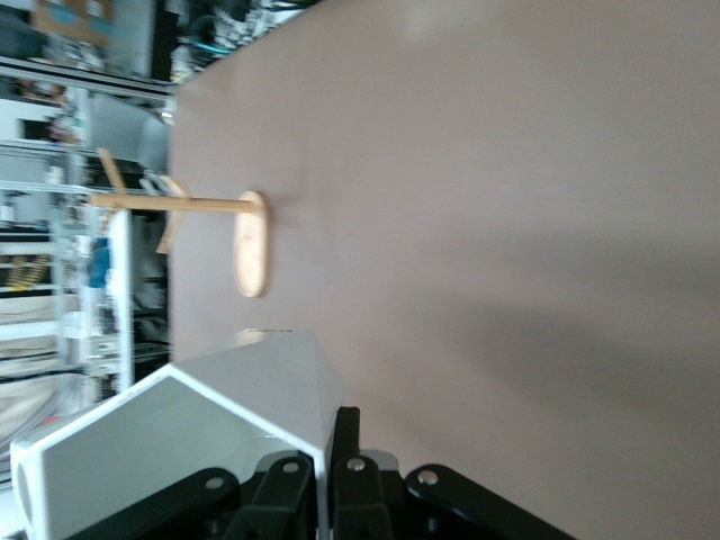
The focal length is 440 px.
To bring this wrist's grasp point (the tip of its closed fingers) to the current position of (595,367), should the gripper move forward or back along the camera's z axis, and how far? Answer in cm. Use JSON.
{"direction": "forward", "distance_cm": 19.8}

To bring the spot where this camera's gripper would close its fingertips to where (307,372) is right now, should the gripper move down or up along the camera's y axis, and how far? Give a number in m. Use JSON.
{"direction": "up", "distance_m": 0.023}

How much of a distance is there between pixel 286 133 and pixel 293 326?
1.136ft

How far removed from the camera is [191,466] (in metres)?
0.165

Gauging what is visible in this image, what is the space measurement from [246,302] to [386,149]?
540 mm

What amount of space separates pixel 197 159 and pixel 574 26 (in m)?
1.051

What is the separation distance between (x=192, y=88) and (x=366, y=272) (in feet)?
2.961

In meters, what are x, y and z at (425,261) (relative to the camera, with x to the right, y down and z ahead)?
(0.074, -0.012, 0.512)

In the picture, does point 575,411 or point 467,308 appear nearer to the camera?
point 575,411

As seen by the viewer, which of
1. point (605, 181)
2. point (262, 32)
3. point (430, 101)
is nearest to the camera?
point (605, 181)

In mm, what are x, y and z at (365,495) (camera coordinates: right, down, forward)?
(1, 53, 102)

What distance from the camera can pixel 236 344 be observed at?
0.167 meters

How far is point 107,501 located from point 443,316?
1.294 ft

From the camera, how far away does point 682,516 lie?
0.318 meters

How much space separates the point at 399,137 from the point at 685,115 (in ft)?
0.987

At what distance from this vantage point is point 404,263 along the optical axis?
21.39 inches

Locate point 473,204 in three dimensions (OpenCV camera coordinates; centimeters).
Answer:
(11.5, -7.0, 45.4)

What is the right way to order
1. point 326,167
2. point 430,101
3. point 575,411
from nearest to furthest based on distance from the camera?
point 575,411, point 430,101, point 326,167

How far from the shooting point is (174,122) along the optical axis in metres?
1.354

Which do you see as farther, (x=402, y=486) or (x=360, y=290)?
(x=360, y=290)

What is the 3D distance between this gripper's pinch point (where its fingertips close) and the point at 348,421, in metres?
0.020

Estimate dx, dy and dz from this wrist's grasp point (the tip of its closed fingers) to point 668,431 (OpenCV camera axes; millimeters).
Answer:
(239, 59, 158)

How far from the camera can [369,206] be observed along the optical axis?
592 mm

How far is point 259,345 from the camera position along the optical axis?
166mm

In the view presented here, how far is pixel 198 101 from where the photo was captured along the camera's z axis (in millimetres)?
1158

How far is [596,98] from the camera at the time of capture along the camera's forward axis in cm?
35.0

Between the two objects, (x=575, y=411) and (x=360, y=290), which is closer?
(x=575, y=411)
